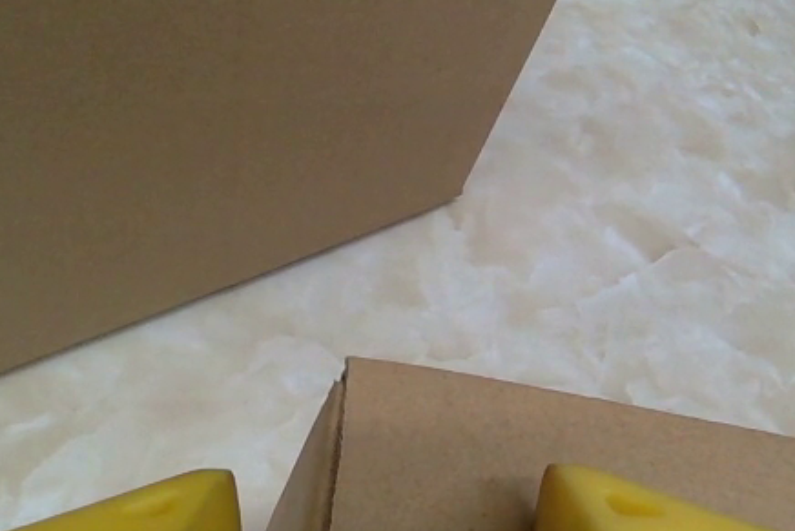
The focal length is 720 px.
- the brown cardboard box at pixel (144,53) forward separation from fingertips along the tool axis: 0.093 m
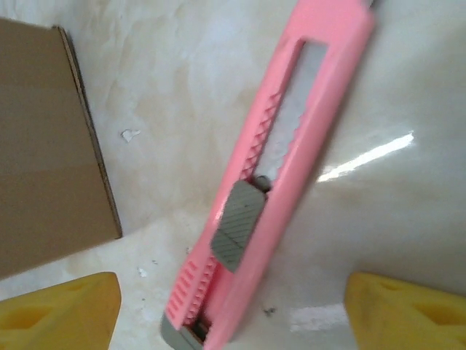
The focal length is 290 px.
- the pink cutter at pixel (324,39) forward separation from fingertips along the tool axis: 0.018 m
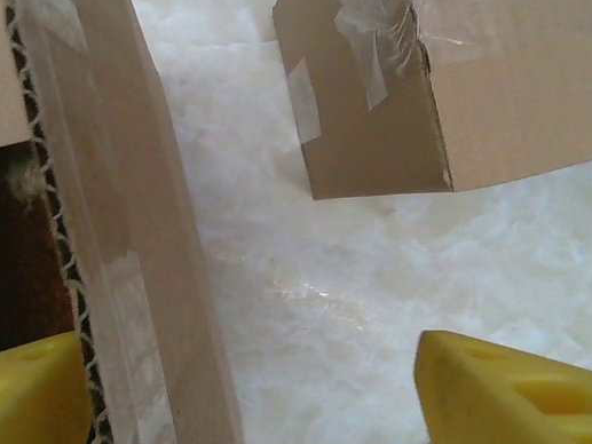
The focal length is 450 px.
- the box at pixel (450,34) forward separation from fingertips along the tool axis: 0.075 m
